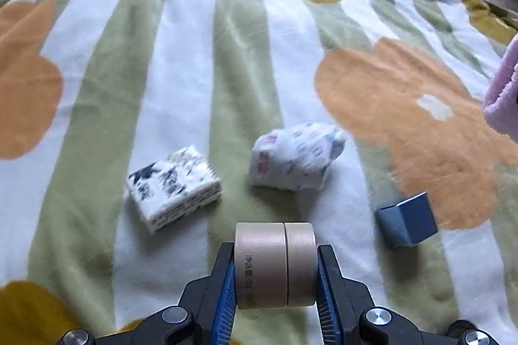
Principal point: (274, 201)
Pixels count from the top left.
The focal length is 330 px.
Where is the beige tape roll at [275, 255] located with respect to the camera? Answer as x, y, z in m, with axes x right, y down, z forward.
(-0.001, 0.028, 0.109)
